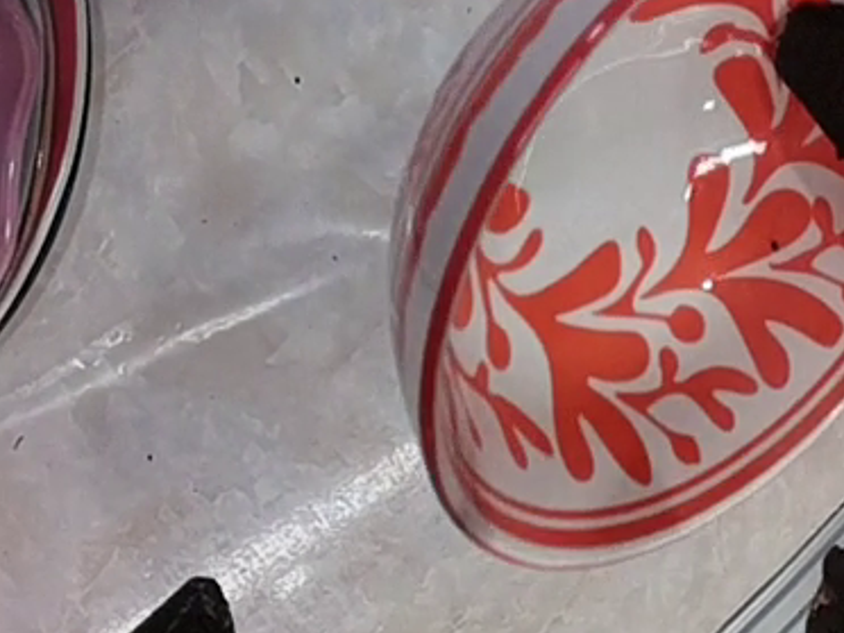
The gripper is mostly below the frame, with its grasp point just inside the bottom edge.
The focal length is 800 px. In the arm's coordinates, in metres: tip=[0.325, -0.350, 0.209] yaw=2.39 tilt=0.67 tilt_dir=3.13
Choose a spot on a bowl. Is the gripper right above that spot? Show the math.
Bowl: at (652, 282)
Going straight down, the gripper lands at: (231, 362)
Offset right in the image: about 0.054 m
Offset up in the image: about 0.037 m
Image right, in the arm's axes = (cos(yaw), sin(yaw)) = (cos(2.39), sin(2.39)) = (-0.731, 0.683)
Image up, in the arm's axes = (-sin(yaw), cos(yaw)) = (-0.683, -0.731)
Move = offset right * image right + offset up * image up = 0.054 * (-0.731, 0.683) + 0.037 * (-0.683, -0.731) = (-0.065, 0.010) m
Target = tip + move = (0.325, -0.350) + (-0.065, 0.010) = (0.260, -0.340) m
Distance to move = sqrt((-0.065)^2 + 0.010^2) = 0.066 m
Lined up (within 0.02 m)? 0.066 >= 0.02, so no
